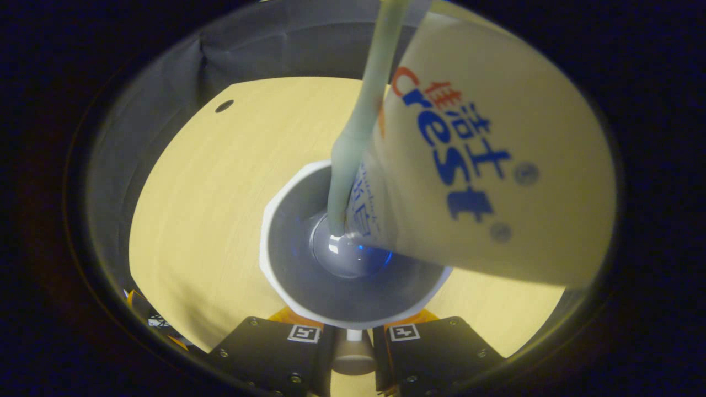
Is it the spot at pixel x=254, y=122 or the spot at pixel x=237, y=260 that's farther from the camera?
spot at pixel x=254, y=122
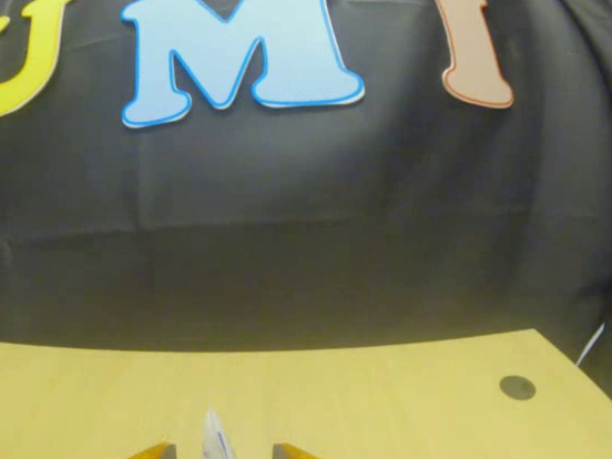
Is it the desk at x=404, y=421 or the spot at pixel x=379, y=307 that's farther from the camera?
spot at pixel x=379, y=307
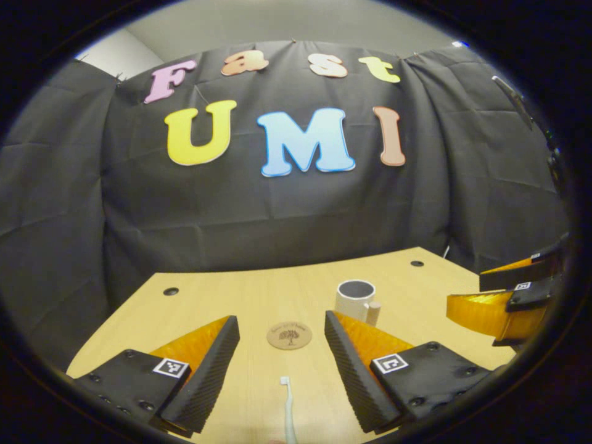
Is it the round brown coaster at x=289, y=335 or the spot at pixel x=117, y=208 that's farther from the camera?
spot at pixel x=117, y=208
